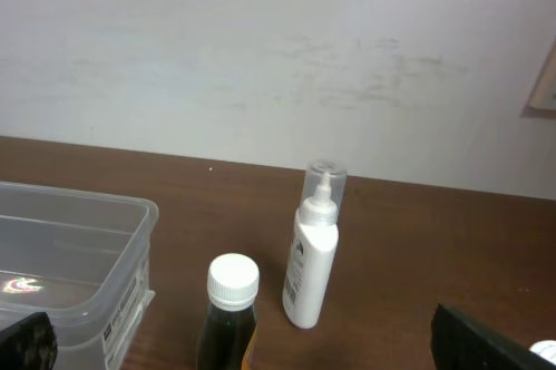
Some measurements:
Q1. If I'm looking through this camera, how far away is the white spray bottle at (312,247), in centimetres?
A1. Approximately 27.8 centimetres.

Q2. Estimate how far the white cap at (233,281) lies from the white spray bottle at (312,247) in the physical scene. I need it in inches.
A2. 3.8 inches

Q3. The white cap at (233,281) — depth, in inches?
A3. The white cap at (233,281) sits about 8.1 inches away.

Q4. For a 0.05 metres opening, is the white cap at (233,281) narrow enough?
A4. Yes.

